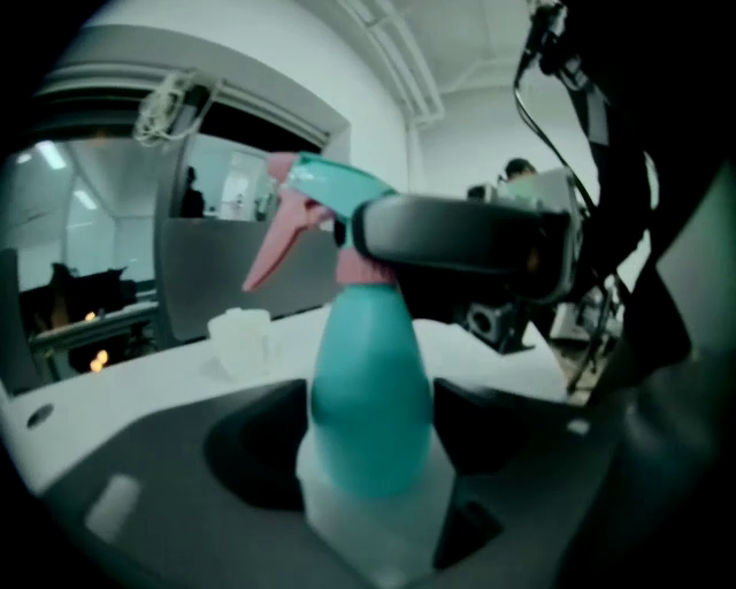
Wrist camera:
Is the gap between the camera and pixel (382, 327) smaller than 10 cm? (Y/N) Y
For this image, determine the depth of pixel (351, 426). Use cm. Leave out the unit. 6.4
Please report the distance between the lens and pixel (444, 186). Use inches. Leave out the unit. 65.9
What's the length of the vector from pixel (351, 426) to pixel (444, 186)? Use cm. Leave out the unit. 222.6
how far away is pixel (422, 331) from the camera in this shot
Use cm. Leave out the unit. 35.7
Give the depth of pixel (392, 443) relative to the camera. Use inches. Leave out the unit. 2.5
